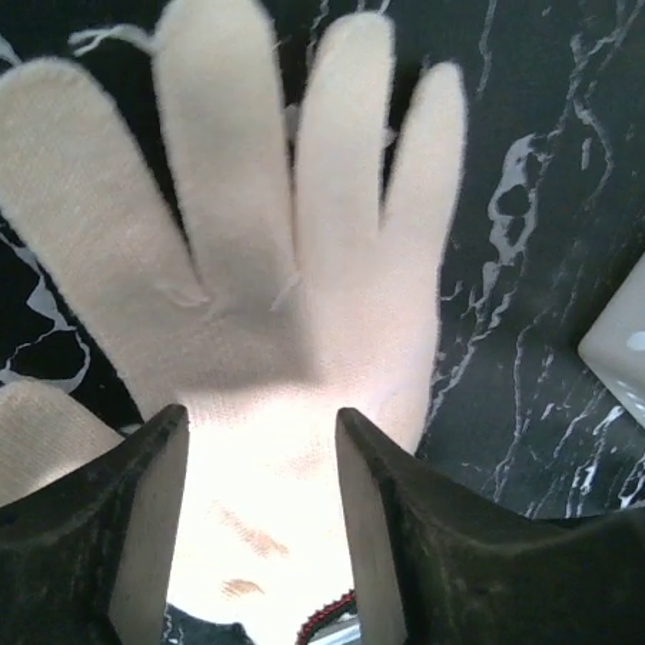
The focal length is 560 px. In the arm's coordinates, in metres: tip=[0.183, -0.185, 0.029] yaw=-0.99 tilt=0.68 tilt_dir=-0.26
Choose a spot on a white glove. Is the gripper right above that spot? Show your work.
White glove: pixel (295, 315)
Spot straight below the gripper: (245, 403)
Offset right in the picture ≈ 0.015 m
Offset up in the picture ≈ 0.023 m
Picture right, in the arm's axes = (cos(yaw), sin(yaw)) = (cos(-0.99), sin(-0.99)) = (0.549, -0.836)
Picture up, in the arm's axes = (-sin(yaw), cos(yaw)) = (0.836, 0.549)
Move = offset right * picture right + offset up * picture up = 0.015 * (0.549, -0.836) + 0.023 * (0.836, 0.549) = (0.027, 0.000) m
Target = tip + move = (0.183, -0.185) + (0.027, 0.000) = (0.210, -0.185) m
Distance to move = sqrt(0.027^2 + 0.000^2) = 0.027 m
Lined up (within 0.02 m)? 0.027 >= 0.02, so no
